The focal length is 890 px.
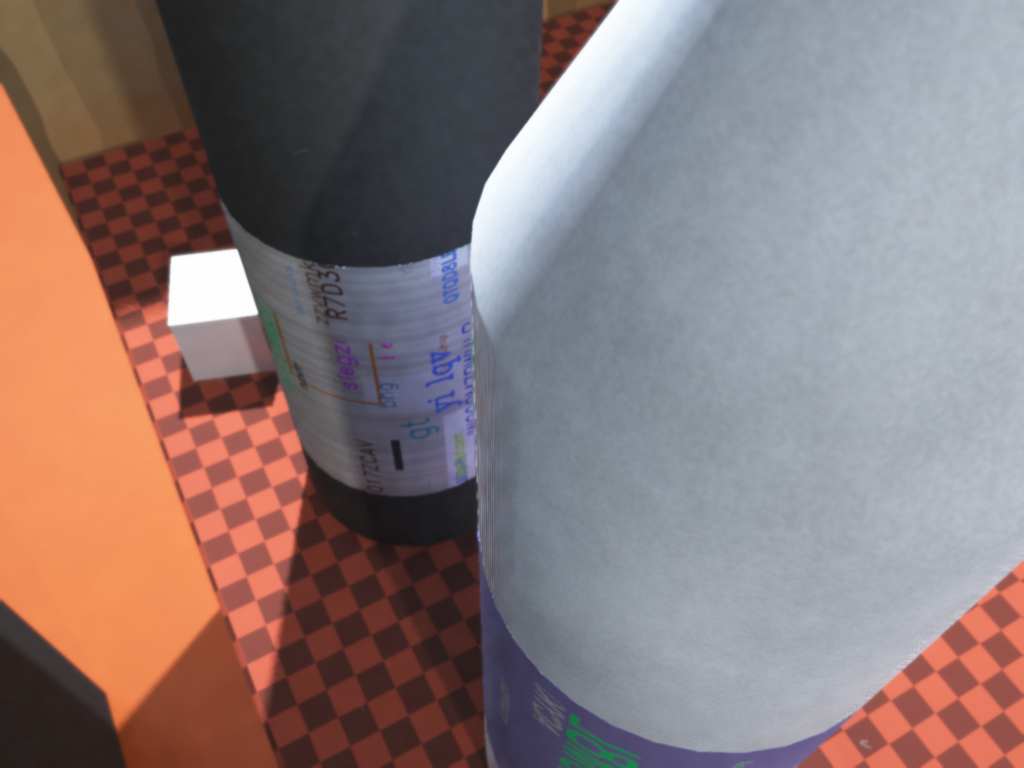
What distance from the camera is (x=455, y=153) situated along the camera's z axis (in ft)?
0.662

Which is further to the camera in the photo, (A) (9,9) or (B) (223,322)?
(A) (9,9)

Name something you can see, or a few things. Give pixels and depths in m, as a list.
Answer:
- block (216, 317): 0.363 m

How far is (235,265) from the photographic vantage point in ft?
1.248

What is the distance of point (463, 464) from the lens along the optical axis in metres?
0.308

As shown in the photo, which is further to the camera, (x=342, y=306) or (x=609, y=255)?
(x=342, y=306)

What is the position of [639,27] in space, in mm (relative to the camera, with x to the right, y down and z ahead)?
(13, -36, 90)

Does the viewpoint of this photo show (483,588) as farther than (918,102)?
Yes

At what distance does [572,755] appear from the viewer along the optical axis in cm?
18.5

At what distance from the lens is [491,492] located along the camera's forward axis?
0.457ft

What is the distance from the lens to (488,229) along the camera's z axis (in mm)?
114

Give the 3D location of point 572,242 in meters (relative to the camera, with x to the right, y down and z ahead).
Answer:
(0.007, -0.015, 0.096)

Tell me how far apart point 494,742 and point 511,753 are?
23mm

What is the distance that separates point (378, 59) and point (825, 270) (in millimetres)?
122

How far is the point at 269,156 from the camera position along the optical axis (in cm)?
19.7

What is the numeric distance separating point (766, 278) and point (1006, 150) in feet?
0.071

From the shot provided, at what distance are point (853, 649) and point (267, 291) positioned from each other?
0.180 meters

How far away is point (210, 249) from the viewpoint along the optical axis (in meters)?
0.439
